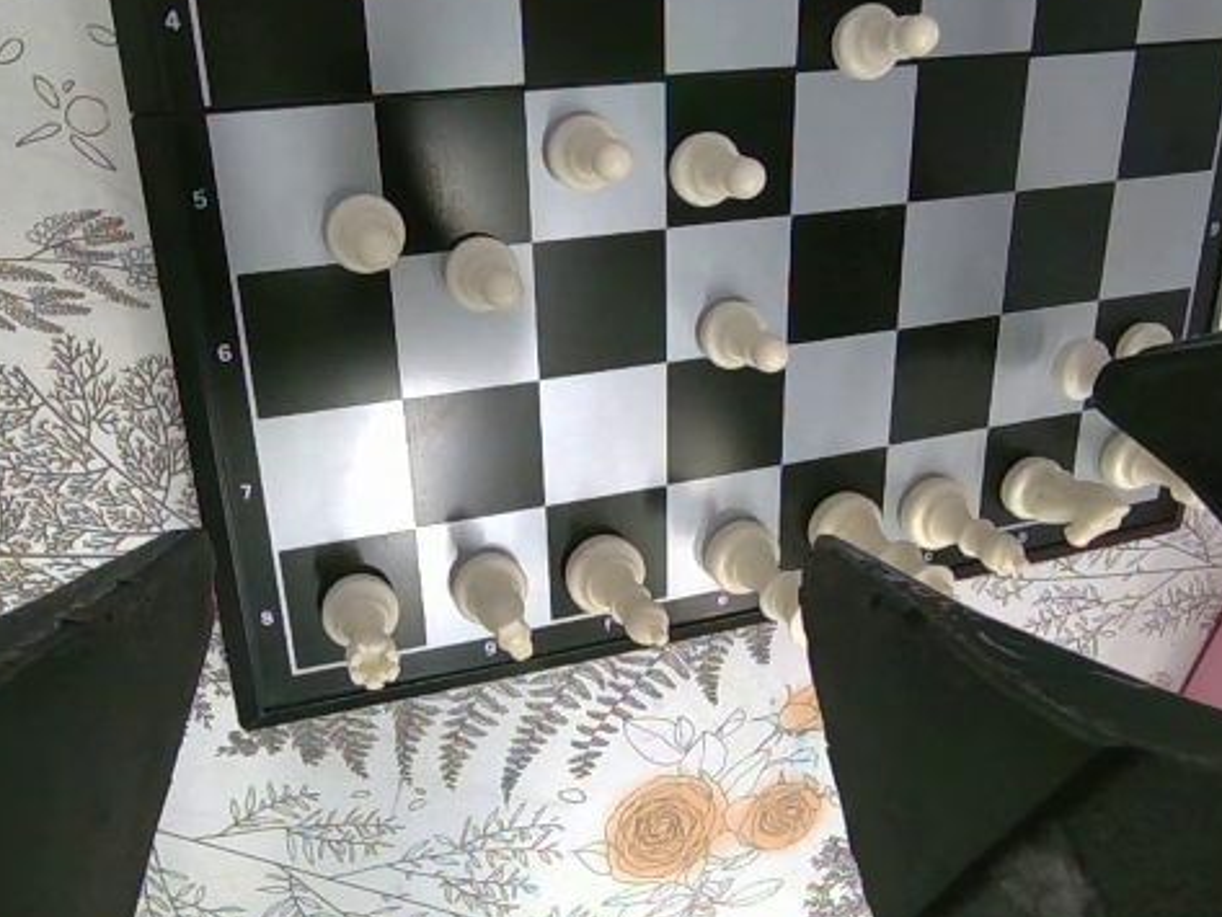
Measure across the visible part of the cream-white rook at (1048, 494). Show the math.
Physical size ≈ 3.0 cm
Edges: (1009, 474), (1114, 529)
Apparent size = √((1114 - 1009)² + (529 - 474)²) = 119 px
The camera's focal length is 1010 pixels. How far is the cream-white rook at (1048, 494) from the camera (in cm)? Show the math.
Depth = focal length · physical size / apparent size = 1010 · 3.0 / 119 = 25.5 cm
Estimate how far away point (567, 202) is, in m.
0.220
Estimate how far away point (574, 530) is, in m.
0.247
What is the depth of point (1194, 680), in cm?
35.6
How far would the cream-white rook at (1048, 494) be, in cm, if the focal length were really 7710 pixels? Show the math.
Depth = focal length · physical size / apparent size = 7710 · 3.0 / 119 = 194.4 cm
